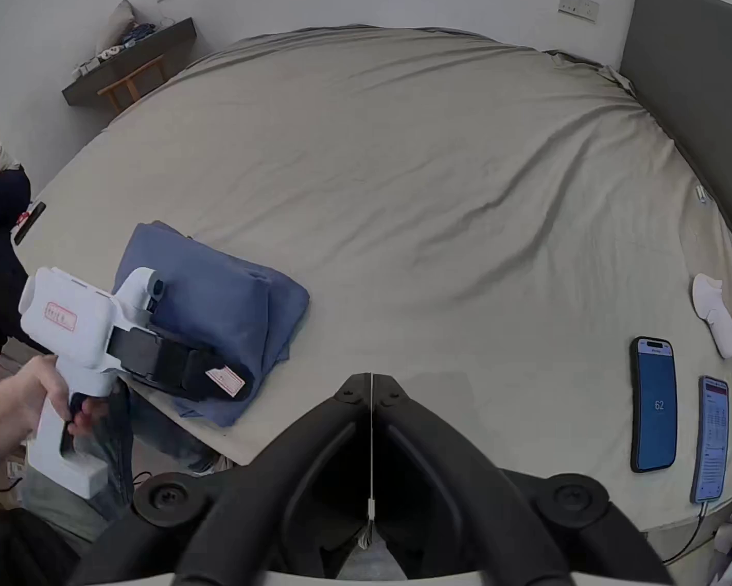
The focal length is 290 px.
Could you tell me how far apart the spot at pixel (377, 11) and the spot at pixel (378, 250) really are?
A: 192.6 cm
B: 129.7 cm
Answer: B
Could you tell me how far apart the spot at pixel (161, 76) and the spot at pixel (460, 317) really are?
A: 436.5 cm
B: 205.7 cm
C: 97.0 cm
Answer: B
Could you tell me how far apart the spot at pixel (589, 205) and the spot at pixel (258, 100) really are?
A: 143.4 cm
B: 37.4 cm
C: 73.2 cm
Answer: C
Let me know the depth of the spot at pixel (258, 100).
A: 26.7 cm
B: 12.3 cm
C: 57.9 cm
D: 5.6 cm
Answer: C
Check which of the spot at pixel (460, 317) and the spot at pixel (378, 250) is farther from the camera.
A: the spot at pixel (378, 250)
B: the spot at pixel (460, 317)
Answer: A
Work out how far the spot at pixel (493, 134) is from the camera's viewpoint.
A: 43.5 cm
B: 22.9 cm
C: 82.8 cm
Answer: A
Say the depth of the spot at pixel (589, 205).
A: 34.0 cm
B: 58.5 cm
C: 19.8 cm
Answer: A
